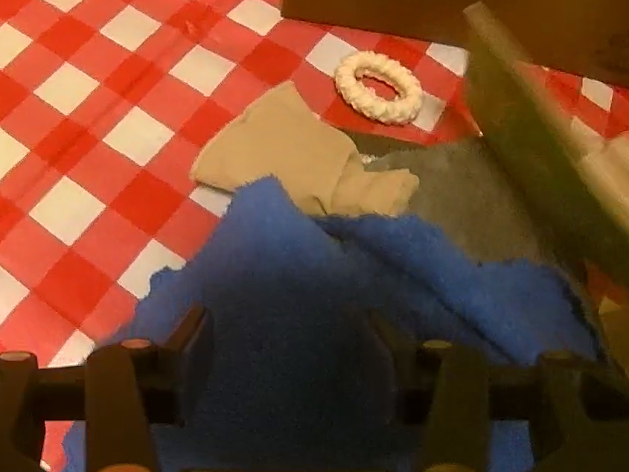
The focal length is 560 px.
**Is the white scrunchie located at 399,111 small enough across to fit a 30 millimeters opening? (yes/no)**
No

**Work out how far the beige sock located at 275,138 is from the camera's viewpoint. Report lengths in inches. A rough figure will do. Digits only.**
10

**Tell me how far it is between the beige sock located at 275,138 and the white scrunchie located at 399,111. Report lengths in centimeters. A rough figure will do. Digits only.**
8

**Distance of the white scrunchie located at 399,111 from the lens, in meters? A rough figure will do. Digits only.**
0.29

